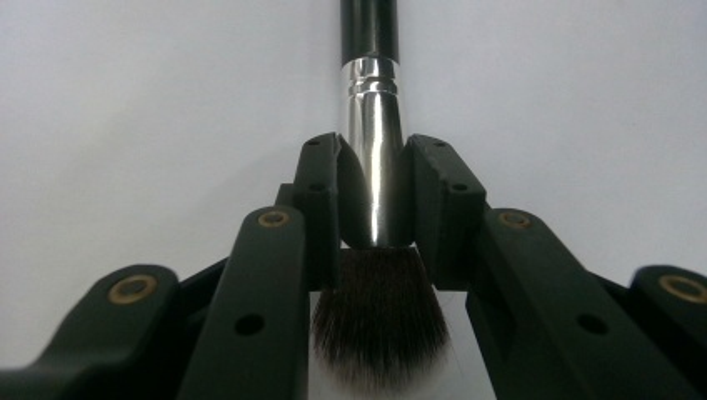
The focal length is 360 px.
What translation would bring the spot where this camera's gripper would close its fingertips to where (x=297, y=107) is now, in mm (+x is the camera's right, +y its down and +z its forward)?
(-22, -24, 5)

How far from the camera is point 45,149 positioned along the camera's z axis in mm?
107

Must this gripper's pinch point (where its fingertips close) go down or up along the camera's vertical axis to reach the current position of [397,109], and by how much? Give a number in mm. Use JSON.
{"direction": "up", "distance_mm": 21}

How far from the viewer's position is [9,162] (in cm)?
10.6

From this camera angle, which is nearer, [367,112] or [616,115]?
[367,112]

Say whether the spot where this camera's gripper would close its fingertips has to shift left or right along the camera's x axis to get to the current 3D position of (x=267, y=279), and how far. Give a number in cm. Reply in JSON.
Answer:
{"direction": "left", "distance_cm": 1.9}

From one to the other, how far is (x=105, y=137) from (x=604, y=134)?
0.515 feet

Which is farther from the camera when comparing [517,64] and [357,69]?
[517,64]

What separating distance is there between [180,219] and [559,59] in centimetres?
13.1

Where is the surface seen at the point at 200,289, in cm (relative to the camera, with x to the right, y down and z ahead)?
(-3.1, 1.8, 7.3)

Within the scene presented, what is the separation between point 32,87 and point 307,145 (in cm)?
8.6

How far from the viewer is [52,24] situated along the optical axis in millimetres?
111

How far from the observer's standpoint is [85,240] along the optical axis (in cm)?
10.5

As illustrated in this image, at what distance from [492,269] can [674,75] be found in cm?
10.9

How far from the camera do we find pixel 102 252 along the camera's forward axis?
10.5 cm

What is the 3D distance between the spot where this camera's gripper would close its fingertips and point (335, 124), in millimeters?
21

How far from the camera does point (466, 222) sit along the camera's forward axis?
0.080m

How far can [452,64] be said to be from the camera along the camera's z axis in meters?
0.117

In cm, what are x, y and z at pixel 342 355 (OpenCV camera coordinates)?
(-0.2, 3.3, 7.6)

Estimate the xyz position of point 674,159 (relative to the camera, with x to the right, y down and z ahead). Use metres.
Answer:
(0.106, -0.014, 0.118)

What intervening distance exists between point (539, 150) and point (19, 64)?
16.3 cm

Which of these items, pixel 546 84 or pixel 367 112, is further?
pixel 546 84

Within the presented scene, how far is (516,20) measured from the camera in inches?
4.70

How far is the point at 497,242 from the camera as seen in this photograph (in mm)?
71

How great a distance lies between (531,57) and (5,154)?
0.541 ft
